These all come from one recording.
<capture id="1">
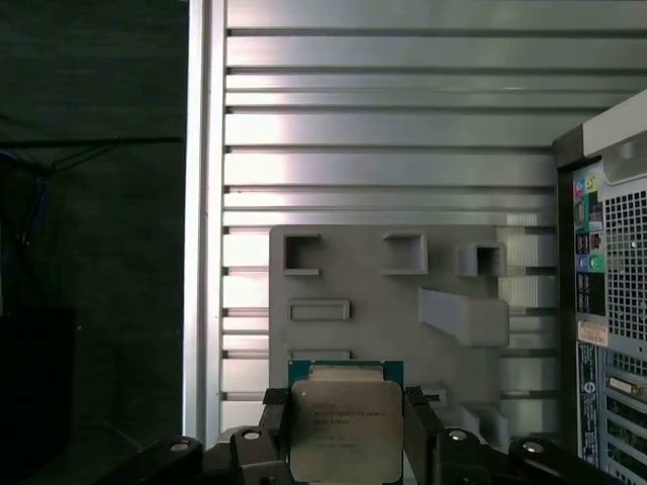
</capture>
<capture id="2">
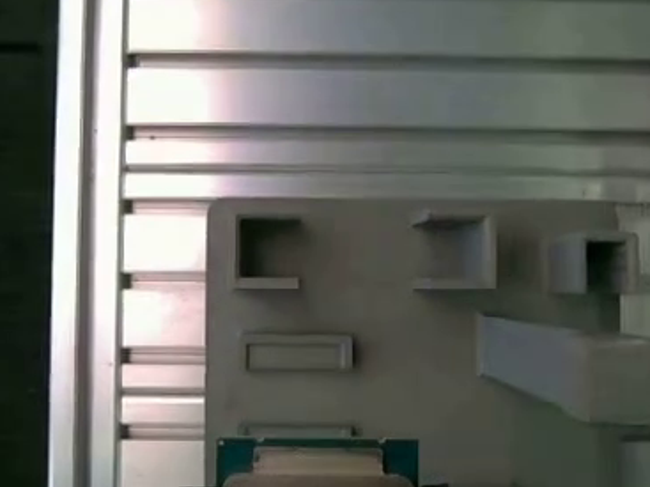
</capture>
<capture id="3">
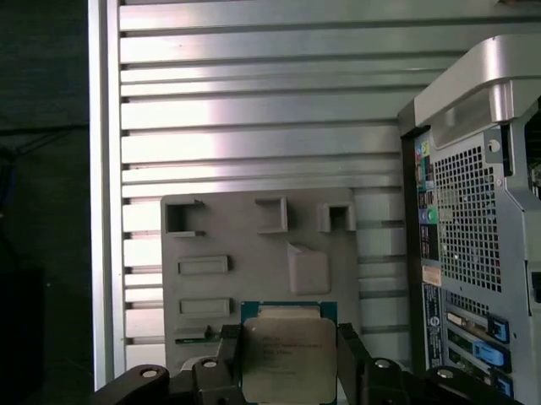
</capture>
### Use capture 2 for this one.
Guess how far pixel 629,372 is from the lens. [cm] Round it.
I'd estimate 24 centimeters.

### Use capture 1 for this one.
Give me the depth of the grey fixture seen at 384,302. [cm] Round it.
The grey fixture seen at 384,302 sits about 38 centimeters away.

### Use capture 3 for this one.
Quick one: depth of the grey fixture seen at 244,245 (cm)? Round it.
That's 38 centimeters.

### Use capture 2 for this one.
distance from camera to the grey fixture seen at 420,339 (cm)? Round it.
37 centimeters or so.

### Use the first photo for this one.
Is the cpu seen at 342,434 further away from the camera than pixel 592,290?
No.

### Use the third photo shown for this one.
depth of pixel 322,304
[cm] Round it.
Maybe 16 centimeters.

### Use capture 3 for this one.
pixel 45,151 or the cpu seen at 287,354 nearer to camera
Closer: the cpu seen at 287,354

